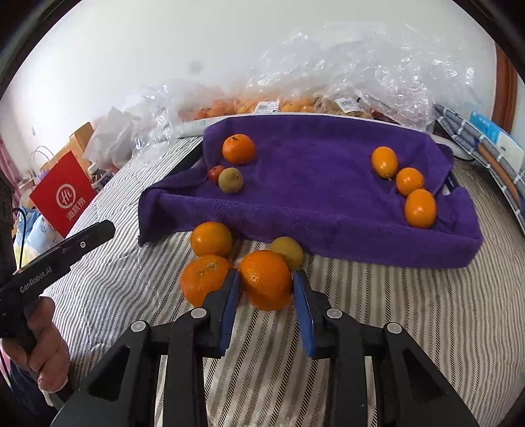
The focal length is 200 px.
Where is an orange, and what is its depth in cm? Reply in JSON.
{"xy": [265, 273], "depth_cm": 10.8}
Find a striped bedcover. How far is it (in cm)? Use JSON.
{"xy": [256, 392], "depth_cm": 9.5}
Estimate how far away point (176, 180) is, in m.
0.217
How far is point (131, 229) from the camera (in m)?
0.218
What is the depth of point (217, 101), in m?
0.412
